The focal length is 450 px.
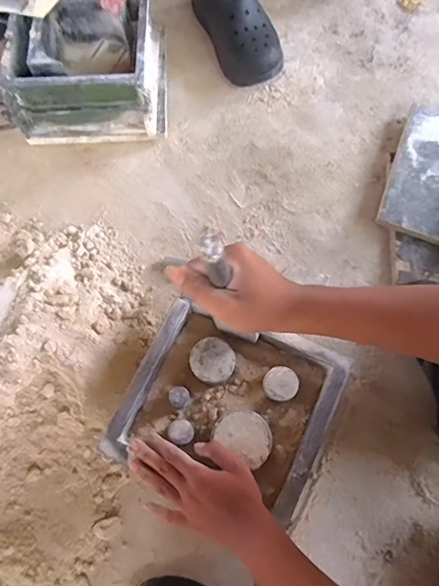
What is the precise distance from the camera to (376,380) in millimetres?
682

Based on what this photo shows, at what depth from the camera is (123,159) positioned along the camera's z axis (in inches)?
30.94

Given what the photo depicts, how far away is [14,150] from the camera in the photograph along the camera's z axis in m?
0.790

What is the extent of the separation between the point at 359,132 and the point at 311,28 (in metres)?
0.238

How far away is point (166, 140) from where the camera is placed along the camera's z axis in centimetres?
79.3

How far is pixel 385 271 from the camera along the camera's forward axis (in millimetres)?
734

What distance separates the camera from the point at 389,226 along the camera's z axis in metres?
0.736

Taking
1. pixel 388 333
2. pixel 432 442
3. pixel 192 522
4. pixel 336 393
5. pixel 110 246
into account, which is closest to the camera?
pixel 388 333

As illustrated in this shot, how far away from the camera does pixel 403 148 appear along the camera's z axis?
768 millimetres

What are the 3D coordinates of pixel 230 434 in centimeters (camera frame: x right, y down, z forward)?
(1.3, 17.3, 54.2)

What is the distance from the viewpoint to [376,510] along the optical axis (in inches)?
24.64

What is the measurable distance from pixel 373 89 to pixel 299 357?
54.8 centimetres

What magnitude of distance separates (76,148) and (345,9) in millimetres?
585

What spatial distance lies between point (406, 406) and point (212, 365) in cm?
31.6

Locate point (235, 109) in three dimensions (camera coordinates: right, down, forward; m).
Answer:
(0.028, -0.326, 0.816)

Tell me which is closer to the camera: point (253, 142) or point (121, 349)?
point (121, 349)

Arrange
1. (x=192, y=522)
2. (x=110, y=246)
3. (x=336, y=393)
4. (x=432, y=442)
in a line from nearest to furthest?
1. (x=192, y=522)
2. (x=336, y=393)
3. (x=432, y=442)
4. (x=110, y=246)

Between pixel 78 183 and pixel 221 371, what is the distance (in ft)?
1.413

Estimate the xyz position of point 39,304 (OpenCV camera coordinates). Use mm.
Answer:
(-254, 17, 624)

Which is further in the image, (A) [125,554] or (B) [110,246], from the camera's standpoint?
(B) [110,246]

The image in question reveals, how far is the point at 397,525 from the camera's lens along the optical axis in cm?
61.9

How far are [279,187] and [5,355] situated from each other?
50.8cm

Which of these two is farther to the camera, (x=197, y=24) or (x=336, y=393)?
(x=197, y=24)
